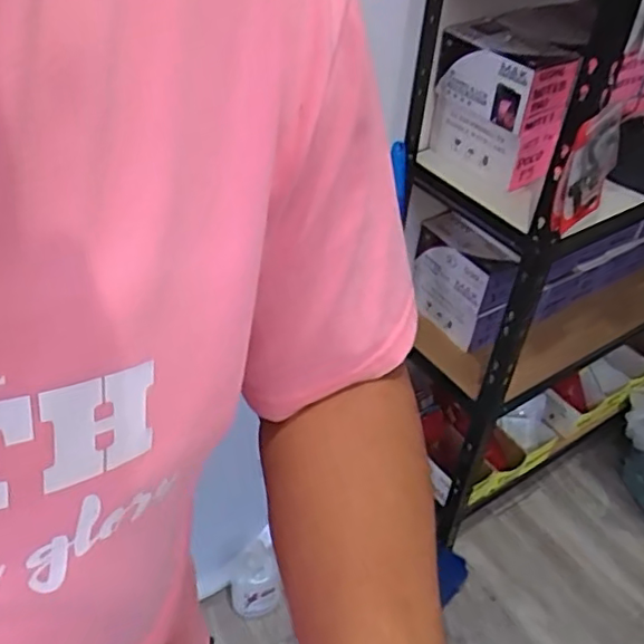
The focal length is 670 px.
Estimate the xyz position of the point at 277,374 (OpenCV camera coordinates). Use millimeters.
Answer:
(-22, 26, 329)

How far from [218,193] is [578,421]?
139.4cm

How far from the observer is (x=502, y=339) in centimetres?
103.3

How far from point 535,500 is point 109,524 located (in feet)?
5.122

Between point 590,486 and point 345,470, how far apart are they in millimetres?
1482

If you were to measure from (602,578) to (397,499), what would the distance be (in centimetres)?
137.0

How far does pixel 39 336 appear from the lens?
0.181 metres

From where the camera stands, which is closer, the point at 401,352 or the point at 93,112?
the point at 93,112

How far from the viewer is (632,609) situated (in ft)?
4.592

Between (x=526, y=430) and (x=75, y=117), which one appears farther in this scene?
(x=526, y=430)

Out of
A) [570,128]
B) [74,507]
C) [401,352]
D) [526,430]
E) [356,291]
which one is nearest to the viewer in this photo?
[74,507]

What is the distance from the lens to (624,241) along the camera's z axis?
1.249 m

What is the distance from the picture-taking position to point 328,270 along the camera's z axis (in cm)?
30.0

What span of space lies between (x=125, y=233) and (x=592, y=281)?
1.224 meters

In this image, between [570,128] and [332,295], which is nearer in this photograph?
[332,295]

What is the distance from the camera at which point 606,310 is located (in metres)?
1.252

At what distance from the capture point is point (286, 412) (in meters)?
0.355

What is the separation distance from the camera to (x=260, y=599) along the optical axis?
4.245 feet

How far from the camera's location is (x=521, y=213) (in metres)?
0.981

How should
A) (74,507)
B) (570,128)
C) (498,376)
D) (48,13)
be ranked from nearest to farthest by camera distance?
(48,13), (74,507), (570,128), (498,376)

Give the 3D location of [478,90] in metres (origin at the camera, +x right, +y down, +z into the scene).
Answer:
(0.212, -0.313, 0.914)

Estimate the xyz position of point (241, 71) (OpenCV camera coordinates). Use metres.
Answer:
(-0.026, -0.081, 0.218)

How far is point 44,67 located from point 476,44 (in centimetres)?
81.2
